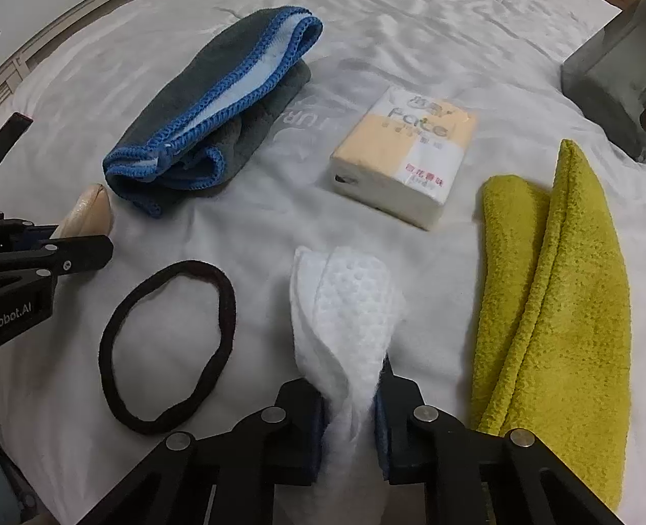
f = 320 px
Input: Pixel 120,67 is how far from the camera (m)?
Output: About 0.232 meters
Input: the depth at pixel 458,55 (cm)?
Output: About 21.1 centimeters
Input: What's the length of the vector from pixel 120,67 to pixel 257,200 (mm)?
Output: About 267 millimeters
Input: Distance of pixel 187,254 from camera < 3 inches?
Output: No
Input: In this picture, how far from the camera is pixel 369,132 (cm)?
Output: About 13.3 centimeters
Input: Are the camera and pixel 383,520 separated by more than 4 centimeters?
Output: Yes
